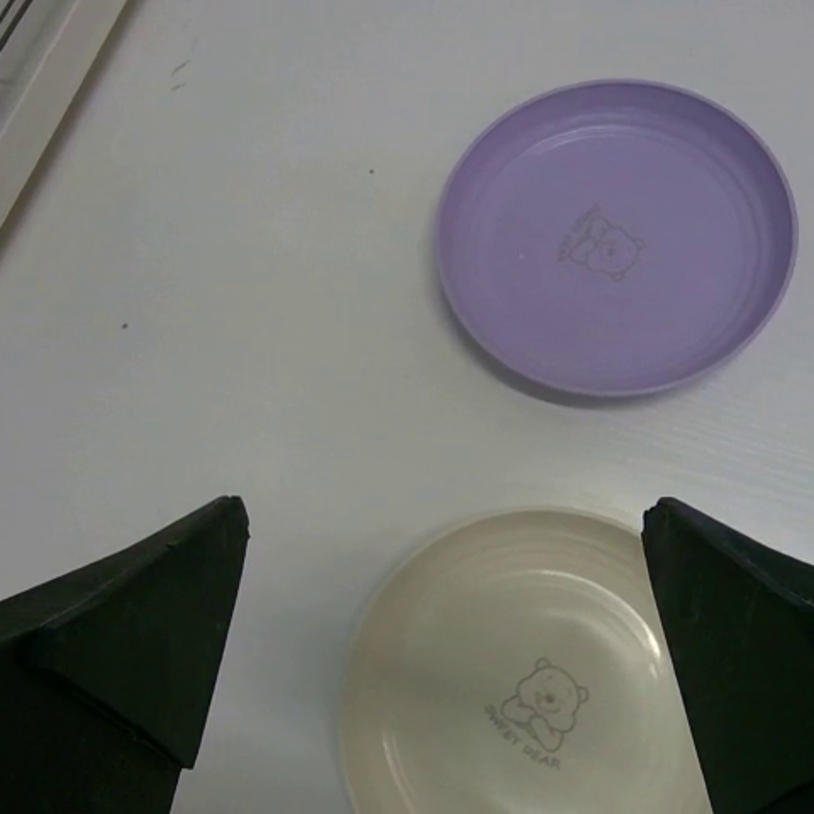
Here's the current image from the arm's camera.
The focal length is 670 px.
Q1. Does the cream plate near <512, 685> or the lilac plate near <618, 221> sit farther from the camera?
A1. the lilac plate

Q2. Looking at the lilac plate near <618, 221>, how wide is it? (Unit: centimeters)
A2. 19.9 centimeters

